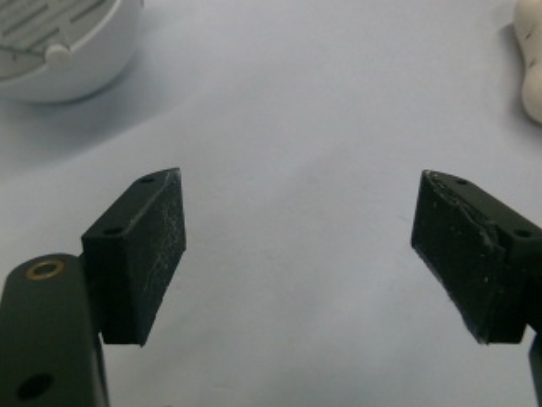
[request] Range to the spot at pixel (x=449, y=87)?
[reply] Close to 213 mm.
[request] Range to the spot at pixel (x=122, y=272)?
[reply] Close to 74 mm.
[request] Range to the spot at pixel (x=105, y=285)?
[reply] Close to 75 mm.
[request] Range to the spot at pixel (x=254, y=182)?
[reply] Close to 180 mm.
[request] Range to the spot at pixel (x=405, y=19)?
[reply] Close to 232 mm.
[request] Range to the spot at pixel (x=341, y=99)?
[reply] Close to 203 mm.
